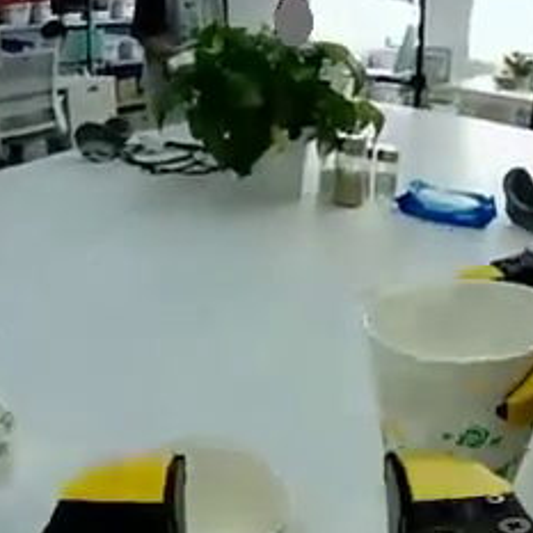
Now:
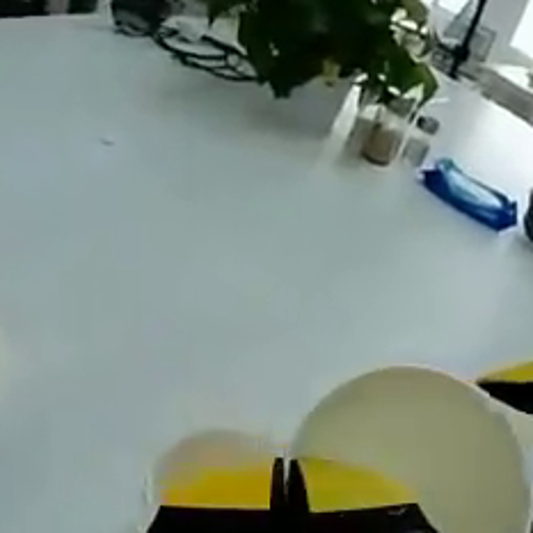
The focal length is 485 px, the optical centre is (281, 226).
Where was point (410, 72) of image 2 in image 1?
[351, 112]
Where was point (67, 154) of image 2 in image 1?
[61, 275]
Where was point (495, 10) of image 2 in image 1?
[440, 29]
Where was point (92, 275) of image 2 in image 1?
[100, 367]
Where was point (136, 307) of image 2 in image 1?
[143, 384]
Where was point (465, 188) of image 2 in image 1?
[440, 201]
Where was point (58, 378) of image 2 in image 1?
[82, 455]
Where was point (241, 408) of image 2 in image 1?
[252, 445]
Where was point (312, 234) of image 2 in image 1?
[296, 284]
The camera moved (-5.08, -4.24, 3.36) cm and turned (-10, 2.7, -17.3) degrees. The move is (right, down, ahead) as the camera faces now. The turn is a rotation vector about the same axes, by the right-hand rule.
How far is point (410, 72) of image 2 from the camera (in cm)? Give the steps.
In image 1: (351, 112)
Lens distortion: too large to triangulate
Estimated depth: about 71.1 cm
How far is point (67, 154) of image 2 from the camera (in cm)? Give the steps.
In image 1: (61, 275)
Lens distortion: too large to triangulate
Estimated depth: about 52.7 cm
